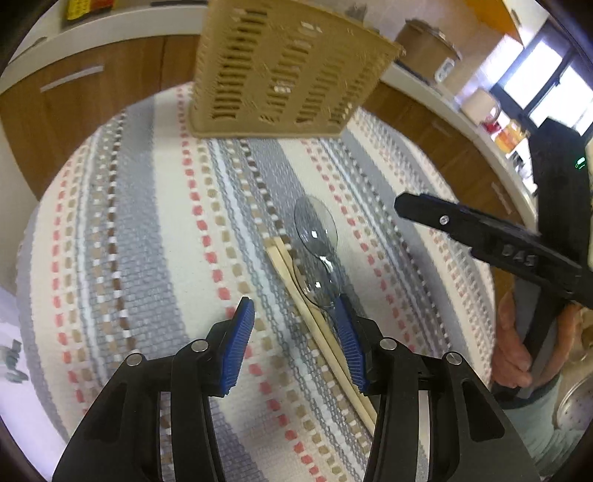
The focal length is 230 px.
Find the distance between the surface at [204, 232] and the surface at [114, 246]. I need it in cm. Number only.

6.8

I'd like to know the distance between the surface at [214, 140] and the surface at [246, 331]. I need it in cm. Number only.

17.2

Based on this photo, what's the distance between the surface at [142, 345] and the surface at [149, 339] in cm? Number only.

0.6

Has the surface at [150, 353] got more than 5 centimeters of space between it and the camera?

Yep

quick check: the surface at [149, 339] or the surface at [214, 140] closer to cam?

surface at [149, 339]

